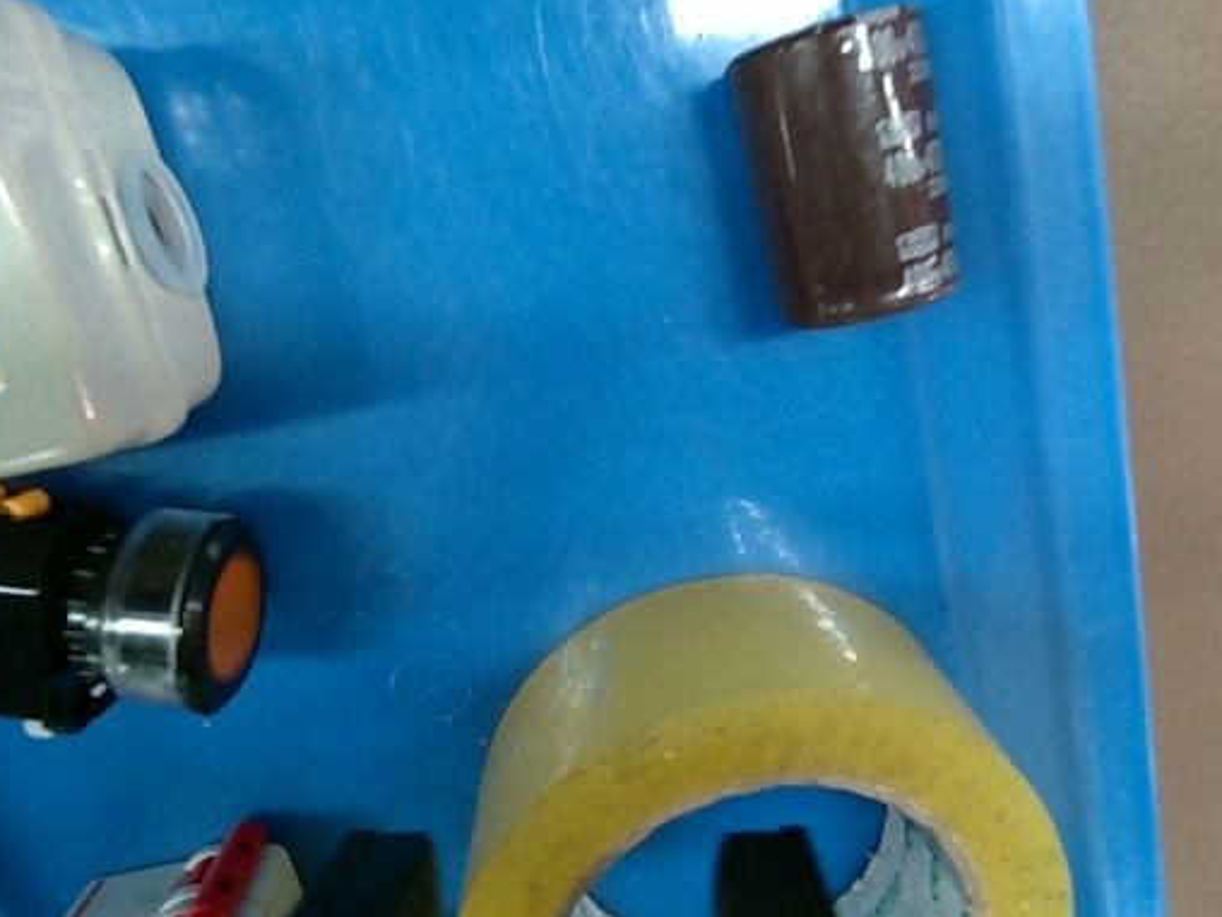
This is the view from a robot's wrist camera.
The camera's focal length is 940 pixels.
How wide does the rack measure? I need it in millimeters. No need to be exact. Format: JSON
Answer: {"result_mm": null}
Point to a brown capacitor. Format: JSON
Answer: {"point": [847, 172]}
